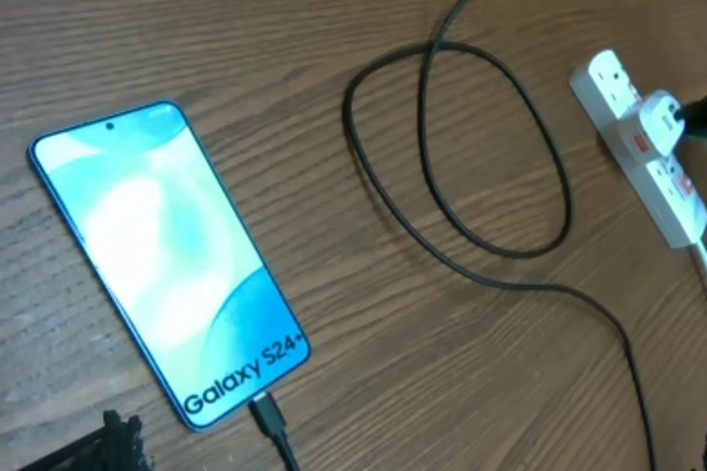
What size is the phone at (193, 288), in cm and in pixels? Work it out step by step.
Physical size ≈ 15.6 cm
Opposite edges: (98, 121), (254, 394)
Size in pixels = √((254 - 98)² + (394 - 121)²) = 314 px
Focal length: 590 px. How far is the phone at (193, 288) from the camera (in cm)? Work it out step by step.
Depth = focal length · physical size / size in pixels = 590 · 15.6 / 314 = 29.3 cm
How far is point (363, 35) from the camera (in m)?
0.409
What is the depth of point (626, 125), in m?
0.539
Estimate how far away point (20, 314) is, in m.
0.256
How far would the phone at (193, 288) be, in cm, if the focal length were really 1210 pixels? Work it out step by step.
Depth = focal length · physical size / size in pixels = 1210 · 15.6 / 314 = 60.1 cm
